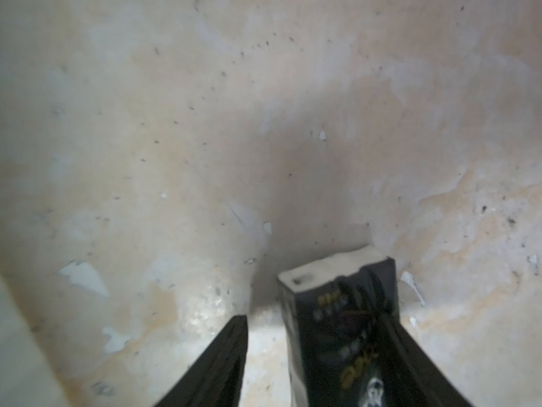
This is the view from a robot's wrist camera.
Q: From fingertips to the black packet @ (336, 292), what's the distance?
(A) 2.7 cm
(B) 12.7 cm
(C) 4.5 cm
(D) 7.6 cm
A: (A) 2.7 cm
